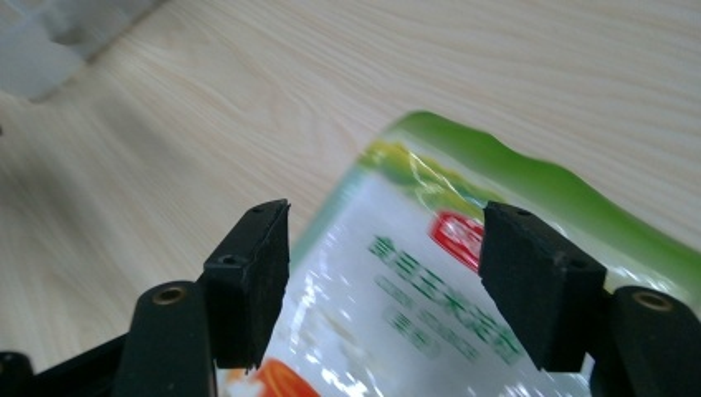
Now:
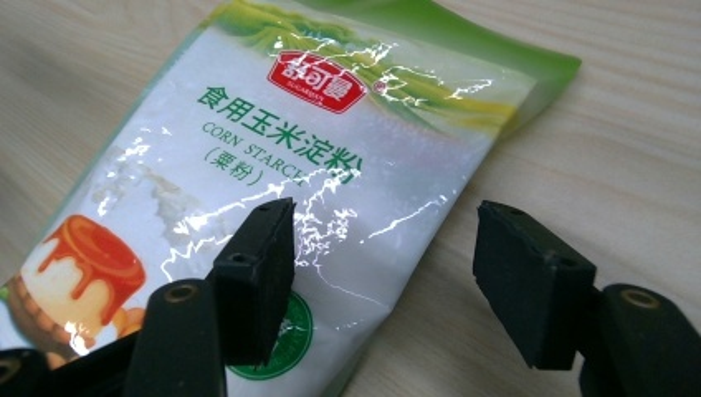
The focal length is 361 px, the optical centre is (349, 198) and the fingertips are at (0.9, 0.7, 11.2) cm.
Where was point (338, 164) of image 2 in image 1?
[505, 346]
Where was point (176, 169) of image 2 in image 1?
[359, 325]
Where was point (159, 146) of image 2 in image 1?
[340, 296]
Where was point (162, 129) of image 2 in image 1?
[340, 277]
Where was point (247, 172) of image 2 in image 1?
[425, 343]
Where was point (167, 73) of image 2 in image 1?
[338, 214]
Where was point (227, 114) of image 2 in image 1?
[396, 270]
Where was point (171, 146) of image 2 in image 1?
[350, 297]
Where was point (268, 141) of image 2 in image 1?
[437, 308]
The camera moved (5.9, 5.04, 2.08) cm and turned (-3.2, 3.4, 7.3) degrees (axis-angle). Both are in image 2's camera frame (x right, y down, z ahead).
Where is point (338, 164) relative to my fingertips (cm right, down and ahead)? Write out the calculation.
Same point in image 1: (505, 346)
Lens distortion: small
Without the rotation = (505, 346) rotated by (3.2, -3.4, -7.3) degrees = (493, 301)
Disparity in x = 493 − 338 = 155 px
Pixels from centre = 493 − 349 = 144 px
Depth = (focal length × move right − pixels from centre × move ahead) / disparity = (361 × 5.9 − 144 × 2.08) / 155 = (2129.9 − 299.52) / 155 = 1830.38 / 155 = 11.8 cm
Right of the camera = (x − centre x) × depth / focal length = (338 − 349) × 11.8 / 361 = -0.4 cm
Down from the camera = (y − centre y) × depth / focal length = (164 − 198) × 11.8 / 361 = -1.1 cm
Offset = (right, down, depth) − fingertips = (-0.4, -1.1, 11.8) − (0.9, 0.7, 11.2) = (-1.3, -1.8, 0.6) cm
Between the fingers? maybe
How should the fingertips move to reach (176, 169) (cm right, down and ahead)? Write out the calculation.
Same point in image 1: (359, 325)
Lens distortion: small
Without the rotation = (359, 325) rotated by (3.2, -3.4, -7.3) degrees = (352, 302)
Disparity in x = 352 − 176 = 176 px
Pixels from centre = 352 − 349 = 3 px
Depth = (focal length × move right − pixels from centre × move ahead) / disparity = (361 × 5.9 − 3 × 2.08) / 176 = (2129.9 − 6.24) / 176 = 2123.66 / 176 = 12.1 cm
Right of the camera = (x − centre x) × depth / focal length = (176 − 349) × 12.1 / 361 = -5.8 cm
Down from the camera = (y − centre y) × depth / focal length = (169 − 198) × 12.1 / 361 = -1.0 cm
Offset = (right, down, depth) − fingertips = (-5.8, -1.0, 12.1) − (0.9, 0.7, 11.2) = (-6.7, -1.7, 0.9) cm
Between the fingers? no
